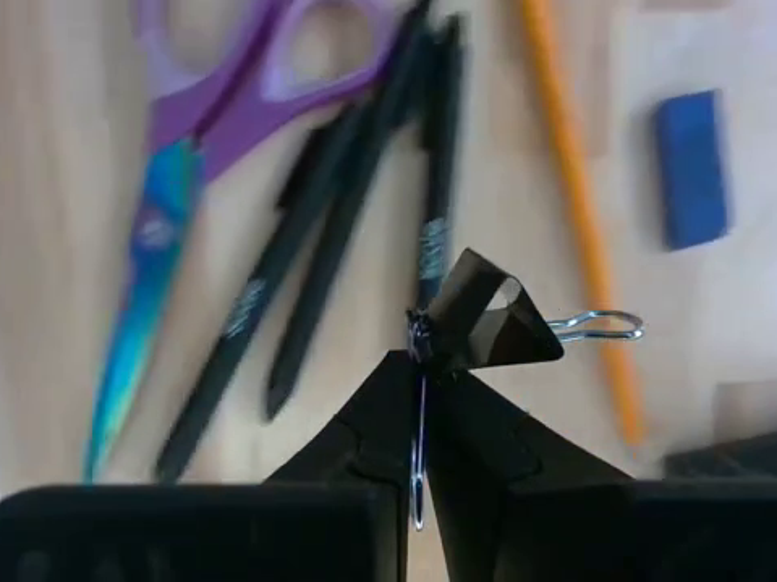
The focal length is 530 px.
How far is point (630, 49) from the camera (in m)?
0.17
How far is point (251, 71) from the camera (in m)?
0.16
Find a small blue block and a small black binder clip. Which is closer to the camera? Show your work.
Small blue block: pixel (693, 168), depth ≈ 17.4 cm
Small black binder clip: pixel (489, 316), depth ≈ 9.6 cm
Depths: 9.6 < 17.4
Closer: small black binder clip
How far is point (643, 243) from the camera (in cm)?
18.2
